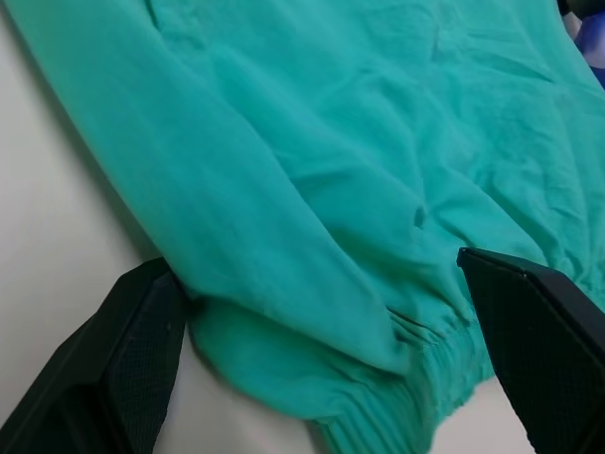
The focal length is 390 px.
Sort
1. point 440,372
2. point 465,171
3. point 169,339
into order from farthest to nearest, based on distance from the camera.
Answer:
point 465,171, point 440,372, point 169,339

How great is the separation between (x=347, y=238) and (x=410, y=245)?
0.064ft

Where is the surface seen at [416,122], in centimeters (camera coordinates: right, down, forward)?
(4.0, -3.7, 13.9)

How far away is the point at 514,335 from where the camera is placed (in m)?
0.08

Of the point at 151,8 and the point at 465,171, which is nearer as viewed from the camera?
the point at 151,8

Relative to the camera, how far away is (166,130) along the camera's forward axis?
8.3cm

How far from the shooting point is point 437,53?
16.7cm

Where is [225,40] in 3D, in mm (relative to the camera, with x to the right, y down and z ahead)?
(-21, -50, 105)

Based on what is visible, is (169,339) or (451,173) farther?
(451,173)

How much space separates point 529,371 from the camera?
0.08 m

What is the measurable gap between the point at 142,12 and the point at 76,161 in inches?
1.62

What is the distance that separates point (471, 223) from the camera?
13.2cm

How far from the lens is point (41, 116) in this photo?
0.09 metres

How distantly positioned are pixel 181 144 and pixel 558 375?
0.275ft

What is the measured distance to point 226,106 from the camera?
8.8cm

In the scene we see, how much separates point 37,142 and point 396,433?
0.11 meters

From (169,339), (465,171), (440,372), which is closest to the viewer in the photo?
(169,339)

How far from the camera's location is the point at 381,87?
13.5cm

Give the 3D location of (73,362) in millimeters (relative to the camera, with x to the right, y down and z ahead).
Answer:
(-36, 21, 60)

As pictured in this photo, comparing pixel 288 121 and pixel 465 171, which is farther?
pixel 465 171

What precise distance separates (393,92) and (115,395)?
4.85 inches

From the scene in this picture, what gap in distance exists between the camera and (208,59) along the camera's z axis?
10.1cm

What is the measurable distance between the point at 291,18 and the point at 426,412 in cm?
11.8
